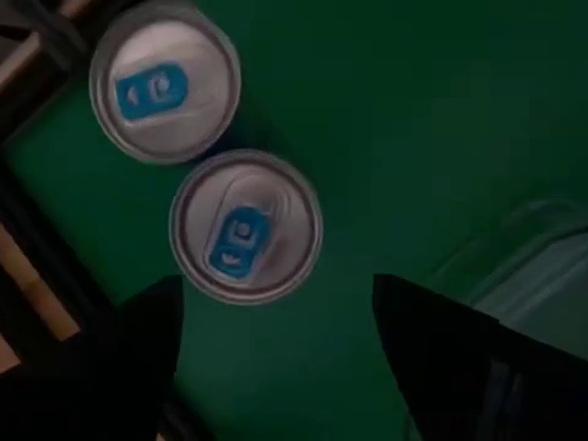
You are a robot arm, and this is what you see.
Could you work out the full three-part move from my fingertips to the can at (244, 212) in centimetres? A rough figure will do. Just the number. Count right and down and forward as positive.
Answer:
(-1, -1, +3)
